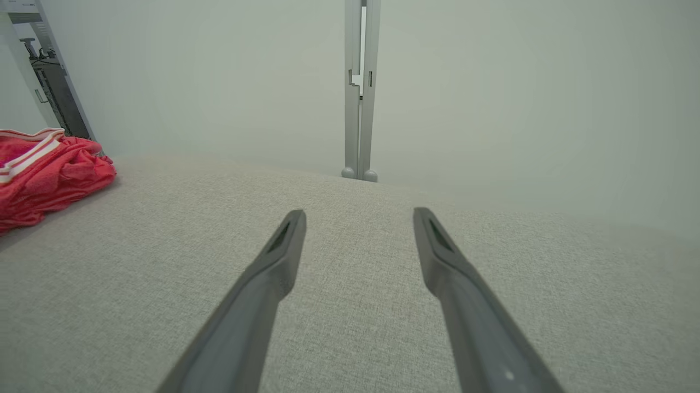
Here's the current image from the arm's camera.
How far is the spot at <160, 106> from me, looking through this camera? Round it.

0.85 meters

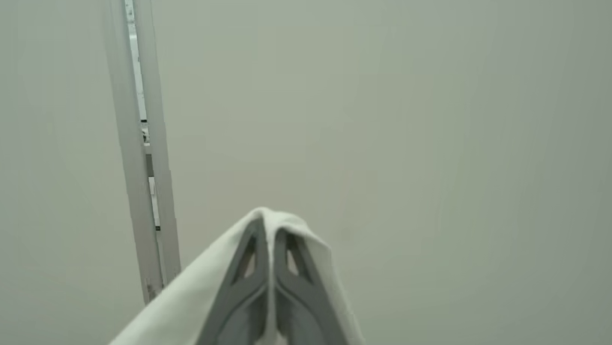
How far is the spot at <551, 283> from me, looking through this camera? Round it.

0.69 meters

